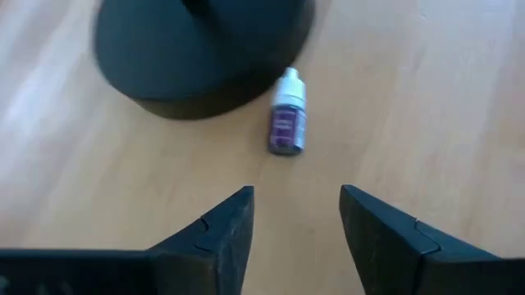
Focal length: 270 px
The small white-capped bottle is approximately 17mm in width.
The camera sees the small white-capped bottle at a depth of 130mm.
